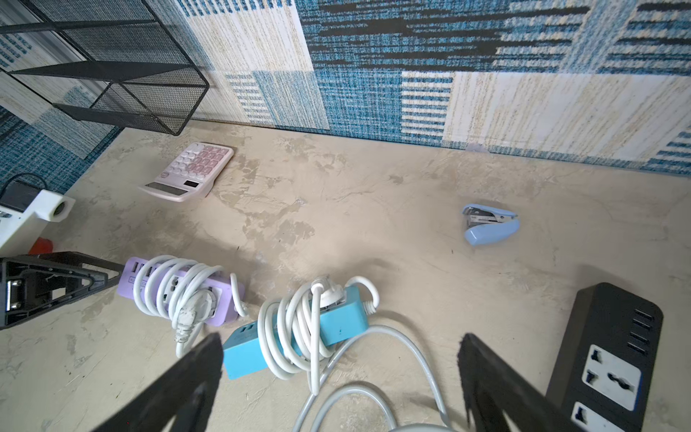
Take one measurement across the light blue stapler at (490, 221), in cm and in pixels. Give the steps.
Physical size ~ 4.2 cm
Edges: (489, 206), (493, 242)
Size in pixels = sqrt((493 - 489)**2 + (242 - 206)**2) = 36 px
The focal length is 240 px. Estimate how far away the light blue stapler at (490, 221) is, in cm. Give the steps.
Distance from the camera = focal length * physical size / size in pixels = 240 * 4.2 / 36 = 28.0 cm
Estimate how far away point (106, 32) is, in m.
0.475
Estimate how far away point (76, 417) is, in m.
0.323
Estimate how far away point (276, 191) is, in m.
0.429
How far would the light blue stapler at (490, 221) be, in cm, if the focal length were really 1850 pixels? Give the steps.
Distance from the camera = focal length * physical size / size in pixels = 1850 * 4.2 / 36 = 215.8 cm
